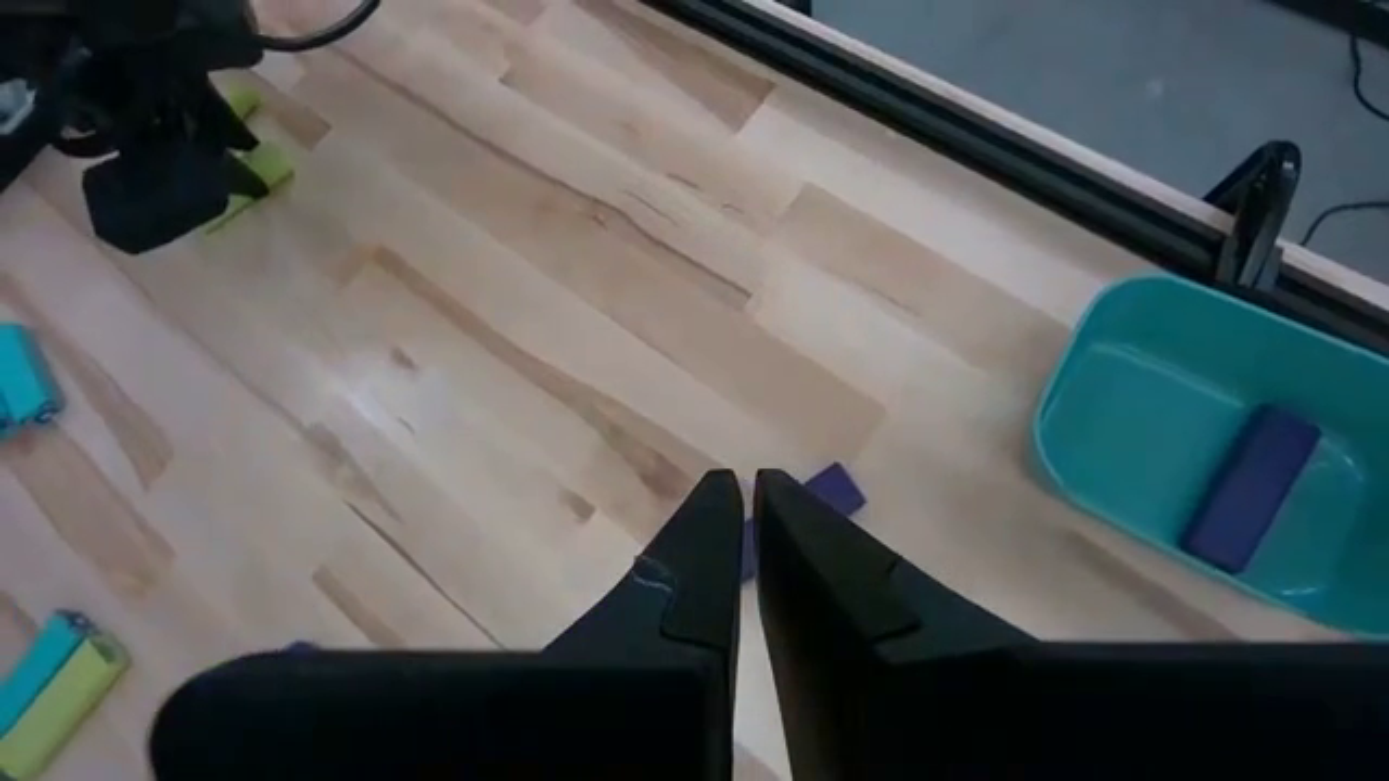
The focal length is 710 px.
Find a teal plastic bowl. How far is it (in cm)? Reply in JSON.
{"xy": [1183, 443], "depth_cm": 33.2}
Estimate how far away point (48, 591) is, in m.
0.42
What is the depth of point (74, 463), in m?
0.45
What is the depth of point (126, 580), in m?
0.42
